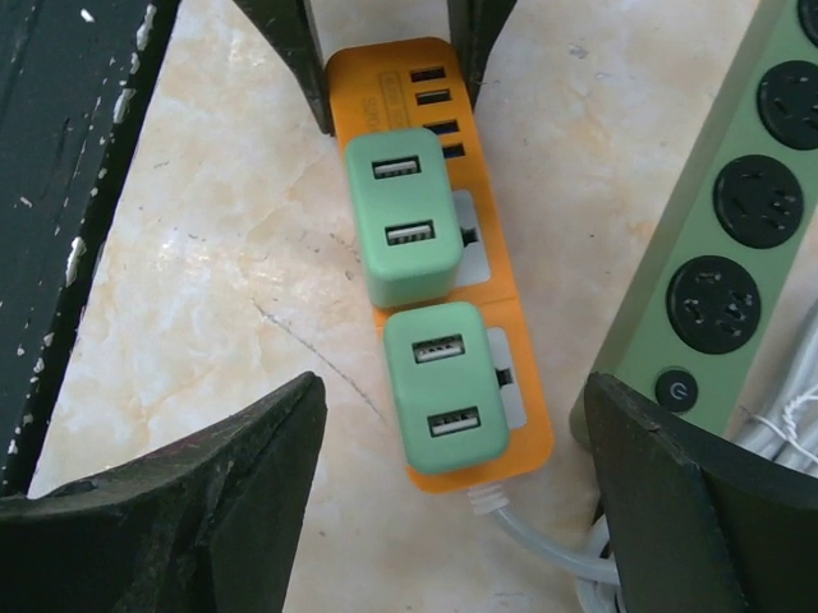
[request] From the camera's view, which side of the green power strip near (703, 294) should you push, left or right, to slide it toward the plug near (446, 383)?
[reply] Right
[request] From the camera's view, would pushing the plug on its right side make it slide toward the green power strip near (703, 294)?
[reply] No
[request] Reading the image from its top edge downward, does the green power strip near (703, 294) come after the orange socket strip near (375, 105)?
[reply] Yes
